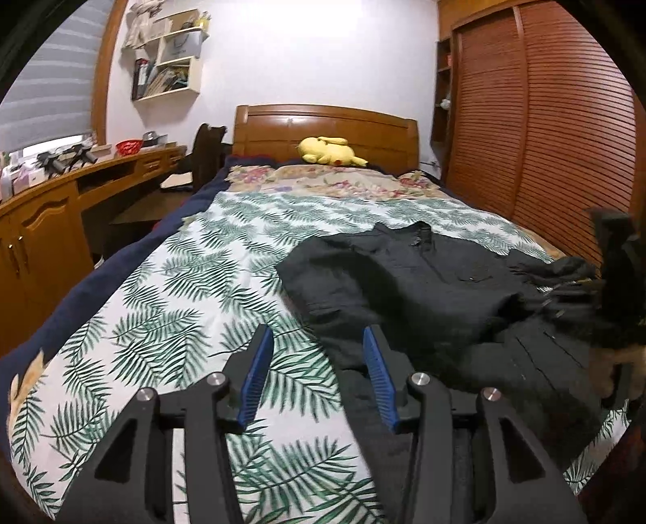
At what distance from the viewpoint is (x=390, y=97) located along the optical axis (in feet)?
5.467

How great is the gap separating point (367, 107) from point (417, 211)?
1.326m

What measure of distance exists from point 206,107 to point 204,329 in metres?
1.961

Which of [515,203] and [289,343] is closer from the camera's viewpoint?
[289,343]

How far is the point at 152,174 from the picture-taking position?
1.218 meters

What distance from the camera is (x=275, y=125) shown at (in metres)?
1.625

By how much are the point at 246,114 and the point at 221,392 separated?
198.6cm

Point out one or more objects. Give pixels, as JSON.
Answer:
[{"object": "tabletop", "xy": [85, 175]}, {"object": "wall shelf", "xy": [166, 58]}]

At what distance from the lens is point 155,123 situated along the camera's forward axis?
4.910 ft

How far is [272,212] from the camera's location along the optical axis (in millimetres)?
781

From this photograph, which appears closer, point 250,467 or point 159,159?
point 250,467

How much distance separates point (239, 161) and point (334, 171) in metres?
0.630

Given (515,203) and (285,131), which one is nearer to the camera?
(515,203)

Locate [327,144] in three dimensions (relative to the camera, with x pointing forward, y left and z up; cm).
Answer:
(158.0, -3.0, 80.7)

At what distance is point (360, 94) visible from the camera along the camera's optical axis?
64.65 inches

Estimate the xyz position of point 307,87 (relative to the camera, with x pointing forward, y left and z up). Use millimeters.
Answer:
(1581, 114, 1357)

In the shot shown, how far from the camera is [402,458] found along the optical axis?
158 mm

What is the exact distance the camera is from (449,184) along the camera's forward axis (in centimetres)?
157.2
